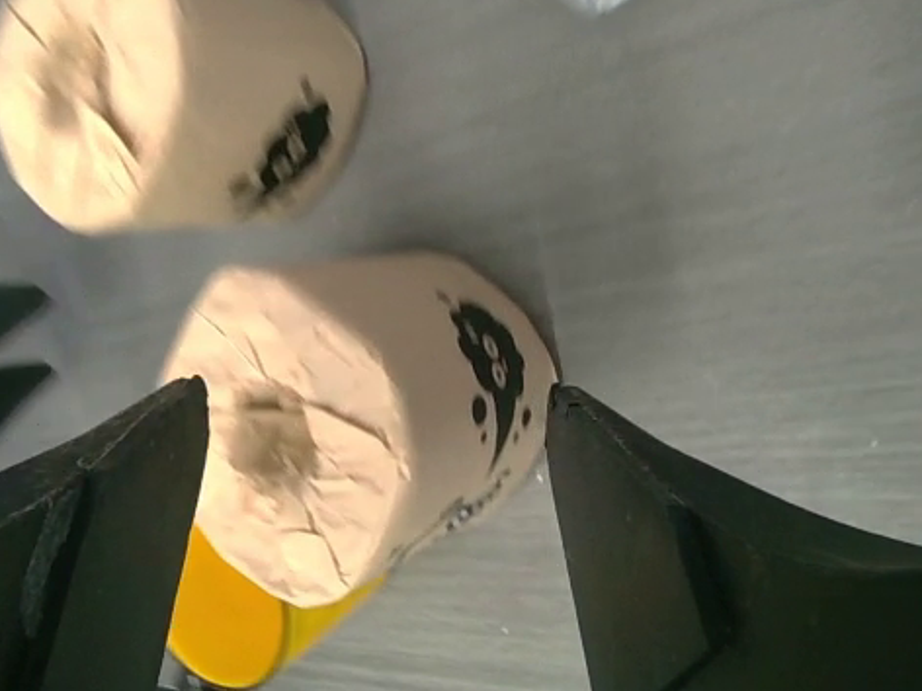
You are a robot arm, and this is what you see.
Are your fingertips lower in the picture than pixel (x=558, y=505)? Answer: no
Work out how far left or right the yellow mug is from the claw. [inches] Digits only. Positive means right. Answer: -2.3
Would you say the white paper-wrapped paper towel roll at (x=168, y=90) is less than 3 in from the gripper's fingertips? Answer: no
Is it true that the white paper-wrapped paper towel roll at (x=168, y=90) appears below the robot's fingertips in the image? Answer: no
